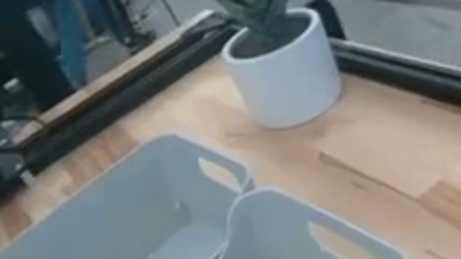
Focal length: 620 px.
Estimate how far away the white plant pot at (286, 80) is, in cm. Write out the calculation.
True size: about 9.1 cm
Opposite edges: (238, 90), (330, 52)
Apparent size = sqrt((330 - 238)^2 + (90 - 52)^2) = 100 px
Distance = focal length * true size / apparent size = 620 * 9.1 / 100 = 56.4 cm
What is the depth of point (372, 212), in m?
0.442
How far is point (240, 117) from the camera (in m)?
0.638
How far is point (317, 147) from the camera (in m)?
0.535
